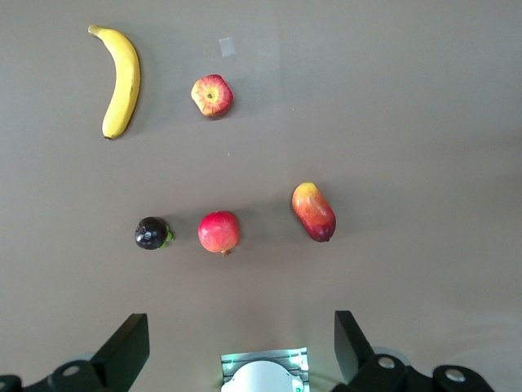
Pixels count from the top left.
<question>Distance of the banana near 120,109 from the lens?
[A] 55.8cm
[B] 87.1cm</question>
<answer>A</answer>
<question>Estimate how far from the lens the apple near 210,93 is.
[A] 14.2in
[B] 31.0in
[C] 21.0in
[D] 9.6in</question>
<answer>C</answer>
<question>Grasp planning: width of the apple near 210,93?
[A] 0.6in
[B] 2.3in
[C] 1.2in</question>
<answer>B</answer>
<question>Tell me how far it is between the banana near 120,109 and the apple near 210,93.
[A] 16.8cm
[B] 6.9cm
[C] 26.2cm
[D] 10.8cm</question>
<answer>A</answer>
